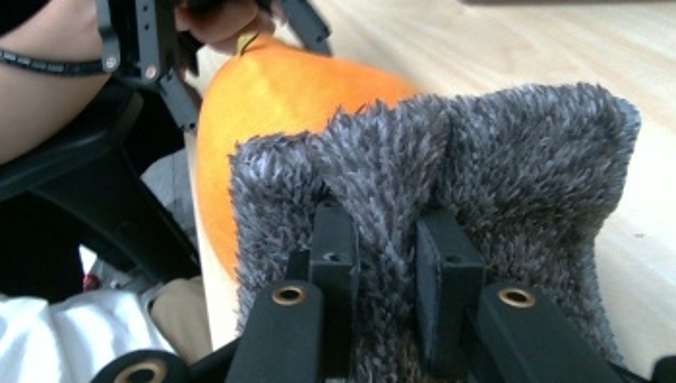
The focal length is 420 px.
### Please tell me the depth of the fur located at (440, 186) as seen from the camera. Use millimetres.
Somewhere near 94 millimetres.

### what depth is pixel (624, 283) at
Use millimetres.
I'd say 164 millimetres.

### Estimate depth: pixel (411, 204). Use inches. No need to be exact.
That's 3 inches.

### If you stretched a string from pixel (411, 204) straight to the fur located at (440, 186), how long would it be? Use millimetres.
My estimate is 10 millimetres.

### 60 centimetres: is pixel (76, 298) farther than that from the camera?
no

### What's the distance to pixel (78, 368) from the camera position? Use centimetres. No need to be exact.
Approximately 30 centimetres.

